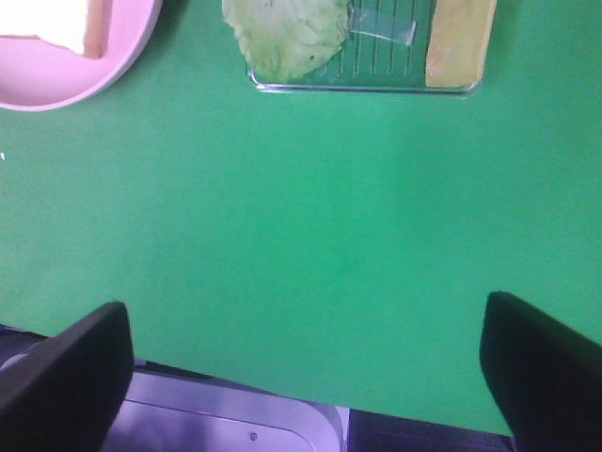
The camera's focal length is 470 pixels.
How should the TCP move vertically in its camera image, up or down, to point straight at the plate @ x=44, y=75? Reply in plain English.
Answer: In the camera picture, the vertical way to aim at the plate is up.
To point the jaws dead-on at the bread slice @ x=71, y=24, how much should they move horizontally and vertically in the gripper's frame? Reply in plain English.
Answer: In the plane normal to the approach direction, the tool must move to align with the bread slice @ x=71, y=24 by 5.8 inches left and 2.9 inches up.
Work out how far left or right the plate is from the claw. Reply in plain English.
Answer: To line the gripper up with the plate, it needs to move 7.1 inches left.
